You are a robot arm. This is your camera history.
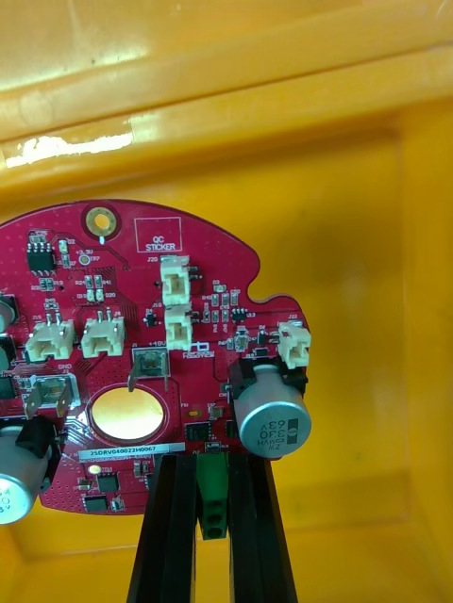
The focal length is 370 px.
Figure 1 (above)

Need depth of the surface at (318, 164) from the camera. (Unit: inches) Estimated at 7.4 inches.
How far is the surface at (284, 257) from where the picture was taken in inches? 8.1 inches, roughly.
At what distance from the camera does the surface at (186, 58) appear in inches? It's about 4.7 inches away.
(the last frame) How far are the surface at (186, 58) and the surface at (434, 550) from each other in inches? Roughly 12.8 inches.
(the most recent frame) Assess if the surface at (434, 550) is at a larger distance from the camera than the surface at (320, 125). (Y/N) Y
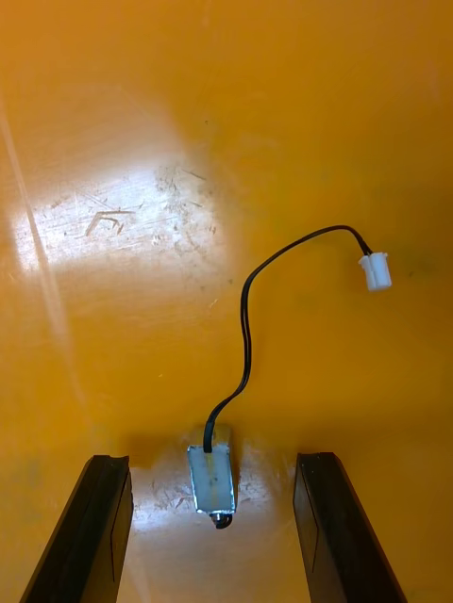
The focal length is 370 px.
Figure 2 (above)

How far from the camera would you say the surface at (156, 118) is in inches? That's 3.6 inches.
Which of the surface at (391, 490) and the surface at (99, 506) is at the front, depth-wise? Should be the surface at (99, 506).
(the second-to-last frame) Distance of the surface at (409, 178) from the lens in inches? It's 7.4 inches away.
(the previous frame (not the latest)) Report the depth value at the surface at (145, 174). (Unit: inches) The camera is 7.6 inches from the surface at (145, 174).
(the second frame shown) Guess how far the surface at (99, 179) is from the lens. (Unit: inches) The depth is 3.8 inches.
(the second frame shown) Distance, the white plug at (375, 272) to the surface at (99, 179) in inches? I get 2.9 inches.
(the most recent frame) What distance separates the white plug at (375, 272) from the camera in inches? It's roughly 3.5 inches from the lens.
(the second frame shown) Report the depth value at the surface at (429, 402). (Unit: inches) Its depth is about 3.9 inches.
